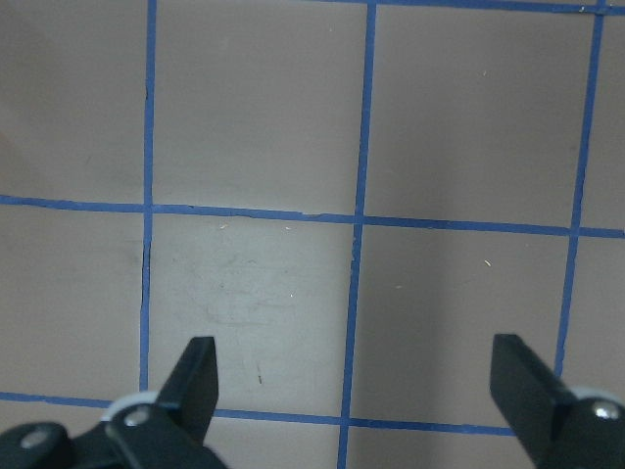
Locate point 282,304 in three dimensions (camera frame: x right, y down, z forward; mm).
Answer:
(-34, 80, 526)

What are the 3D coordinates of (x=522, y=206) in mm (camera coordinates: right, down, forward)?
(232, -31, 503)

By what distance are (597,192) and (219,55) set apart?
0.440 metres

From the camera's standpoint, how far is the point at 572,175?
0.497 meters

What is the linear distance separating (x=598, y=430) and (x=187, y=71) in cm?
50.7

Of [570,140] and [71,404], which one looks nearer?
[570,140]

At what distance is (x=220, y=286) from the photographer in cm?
52.7

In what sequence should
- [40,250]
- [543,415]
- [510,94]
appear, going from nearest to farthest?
[543,415], [510,94], [40,250]

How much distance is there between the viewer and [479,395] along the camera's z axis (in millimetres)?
526

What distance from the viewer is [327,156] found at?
0.507 m

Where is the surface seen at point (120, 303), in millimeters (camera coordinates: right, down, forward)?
(-223, 79, 534)

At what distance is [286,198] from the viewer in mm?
514

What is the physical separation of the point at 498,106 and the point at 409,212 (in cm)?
14.9

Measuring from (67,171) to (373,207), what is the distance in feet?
1.142

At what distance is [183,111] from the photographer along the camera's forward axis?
20.05 inches

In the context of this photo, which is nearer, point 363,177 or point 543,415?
point 543,415

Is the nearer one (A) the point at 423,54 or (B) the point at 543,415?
(B) the point at 543,415

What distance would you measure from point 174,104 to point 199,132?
0.134 ft

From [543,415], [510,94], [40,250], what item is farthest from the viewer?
[40,250]

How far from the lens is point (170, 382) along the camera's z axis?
0.116 m

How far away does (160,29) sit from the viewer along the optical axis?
50.2 centimetres

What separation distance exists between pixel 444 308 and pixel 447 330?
0.025 metres

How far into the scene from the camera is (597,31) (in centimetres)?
48.1
